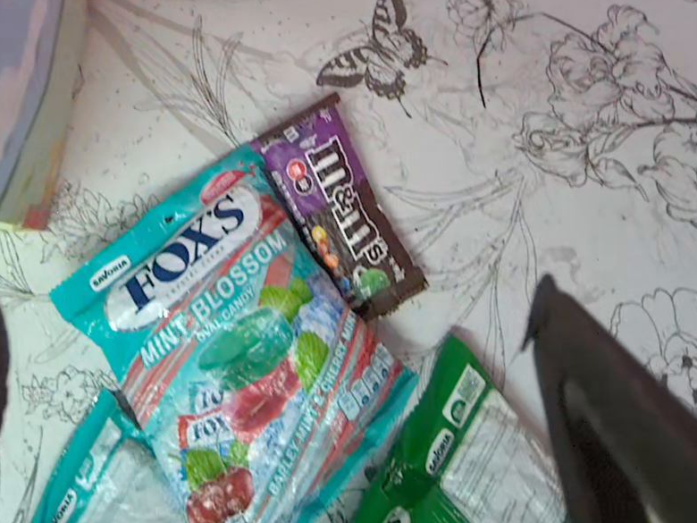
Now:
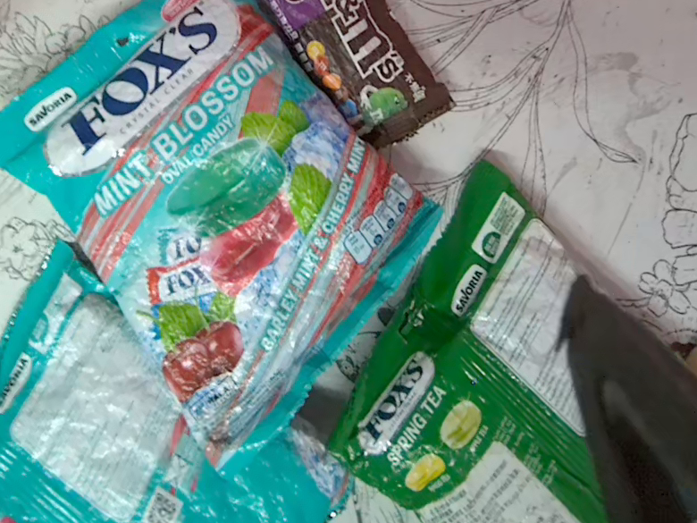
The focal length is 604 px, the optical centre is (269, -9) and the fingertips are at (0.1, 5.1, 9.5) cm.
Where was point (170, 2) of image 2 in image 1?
[206, 188]
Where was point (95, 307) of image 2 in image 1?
[131, 449]
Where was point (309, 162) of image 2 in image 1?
[312, 329]
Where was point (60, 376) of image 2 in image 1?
[100, 512]
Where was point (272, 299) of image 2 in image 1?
[279, 449]
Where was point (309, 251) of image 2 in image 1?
[310, 407]
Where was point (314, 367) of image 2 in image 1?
[311, 513]
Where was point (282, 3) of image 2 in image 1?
[294, 194]
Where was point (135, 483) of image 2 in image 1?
out of view
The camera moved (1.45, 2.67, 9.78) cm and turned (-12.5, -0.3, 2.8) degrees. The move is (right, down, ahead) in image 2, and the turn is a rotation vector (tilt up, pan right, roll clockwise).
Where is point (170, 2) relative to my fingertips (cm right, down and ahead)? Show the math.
In image 1: (206, 188)
Lens distortion: small, but non-square pixels can throw off triangulation
Depth by eye: about 28.9 cm
Right of the camera = (x - centre x) * depth / focal length = (170 - 269) * 28.9 / 604 = -4.7 cm
Down from the camera = (y - centre y) * depth / focal length = (2 - (-9)) * 28.9 / 604 = 0.5 cm
From the fingertips = (right, down, depth) - fingertips = (-4.7, 0.5, 28.9) - (0.1, 5.1, 9.5) = (-4.8, -4.6, 19.4) cm
If I closed now, would that point be between the fingertips? no
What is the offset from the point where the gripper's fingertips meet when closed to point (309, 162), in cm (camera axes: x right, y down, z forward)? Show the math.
In image 1: (312, 329)
Lens distortion: small
Corrected for the turn = (312, 329) rotated by (12.5, 0.3, -2.8) degrees = (323, 170)
Parallax in x = 323 - 309 = 14 px
Pixels from centre = 323 - 269 = 54 px
Depth = (focal length * move right - pixels from centre * move ahead) / parallax = (604 * 1.45 - 54 * 9.78) / 14 = (875.8 - 528.12) / 14 = 347.68 / 14 = 24.8 cm
Right of the camera: about 1.7 cm
Down from the camera: about 6.6 cm
From the fingertips = (right, down, depth) - fingertips = (1.7, 6.6, 24.8) - (0.1, 5.1, 9.5) = (1.6, 1.5, 15.3) cm
If I closed now, would that point be between the fingertips? no
